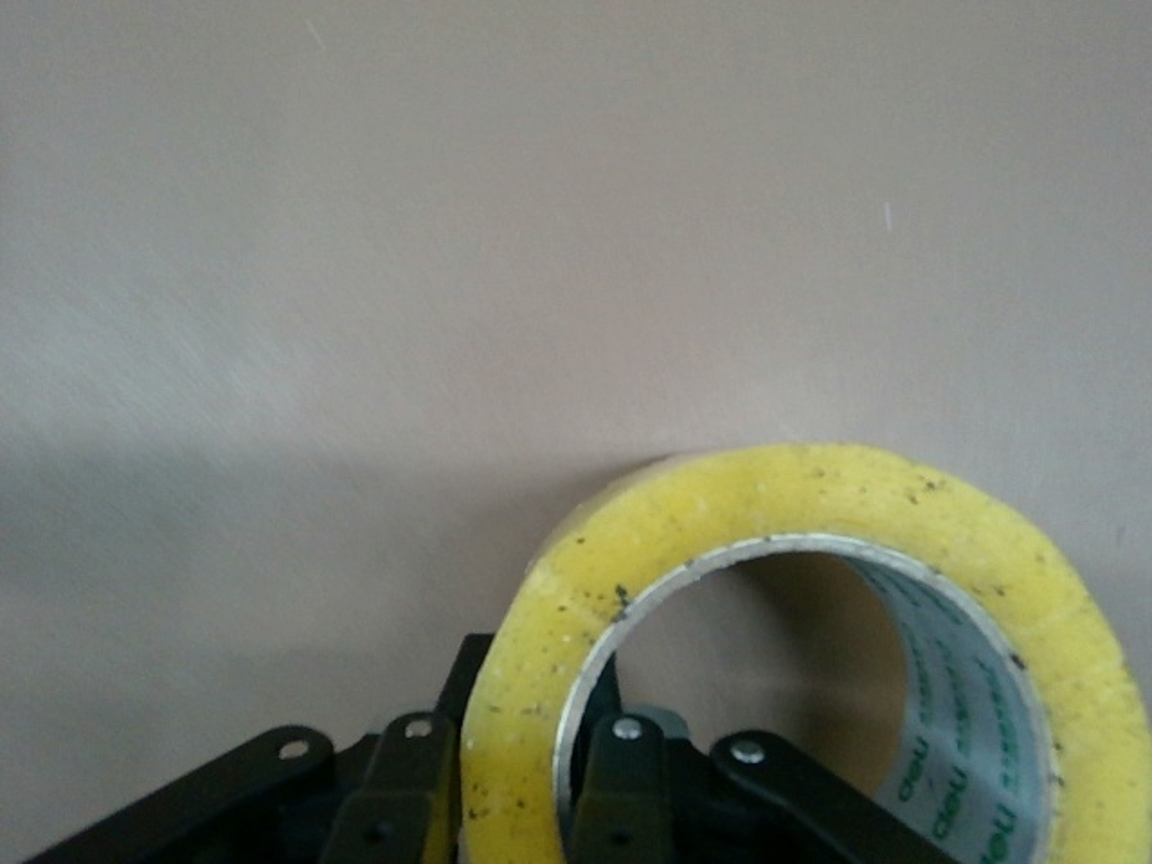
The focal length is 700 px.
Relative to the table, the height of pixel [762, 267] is 0 inches.
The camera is 7 inches above the table.
